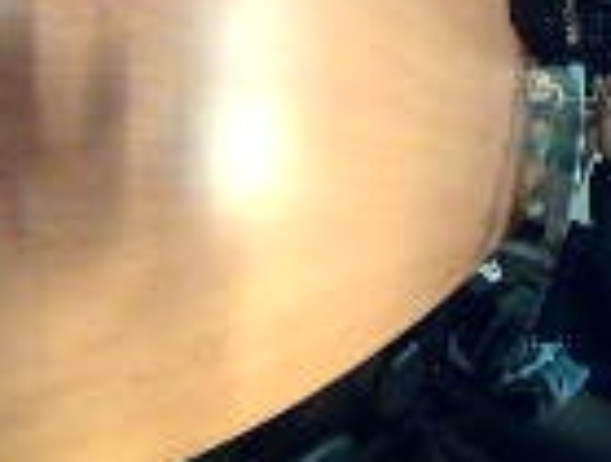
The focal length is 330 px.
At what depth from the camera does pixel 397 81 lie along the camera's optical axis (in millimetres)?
326

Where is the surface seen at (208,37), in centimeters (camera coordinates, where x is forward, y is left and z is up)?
(17.0, 4.9, 11.4)

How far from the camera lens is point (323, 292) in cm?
32.0

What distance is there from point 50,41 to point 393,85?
29.9 cm

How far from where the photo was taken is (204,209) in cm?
19.7

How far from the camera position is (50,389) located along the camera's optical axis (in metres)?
0.14

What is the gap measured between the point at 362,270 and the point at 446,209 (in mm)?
227

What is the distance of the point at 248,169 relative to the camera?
0.21m

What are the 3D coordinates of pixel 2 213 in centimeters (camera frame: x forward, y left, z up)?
(11.0, 13.9, 1.1)

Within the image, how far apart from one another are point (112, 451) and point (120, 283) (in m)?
0.15

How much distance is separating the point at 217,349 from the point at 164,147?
0.16 metres

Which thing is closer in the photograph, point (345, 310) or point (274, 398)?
point (274, 398)

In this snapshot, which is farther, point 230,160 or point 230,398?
point 230,398

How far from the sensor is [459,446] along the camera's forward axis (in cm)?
250.1

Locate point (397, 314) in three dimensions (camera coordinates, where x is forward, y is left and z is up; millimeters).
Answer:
(482, -138, -118)

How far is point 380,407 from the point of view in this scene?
4.527ft

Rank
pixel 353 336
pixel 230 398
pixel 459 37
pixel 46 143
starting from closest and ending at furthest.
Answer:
1. pixel 46 143
2. pixel 230 398
3. pixel 353 336
4. pixel 459 37

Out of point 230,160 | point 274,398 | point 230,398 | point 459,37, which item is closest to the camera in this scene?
point 230,160

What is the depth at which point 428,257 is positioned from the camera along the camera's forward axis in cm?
50.9

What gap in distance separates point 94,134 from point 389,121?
274mm

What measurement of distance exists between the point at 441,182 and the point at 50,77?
1.547ft

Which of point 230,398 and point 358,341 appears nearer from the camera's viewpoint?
point 230,398

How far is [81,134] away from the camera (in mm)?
131
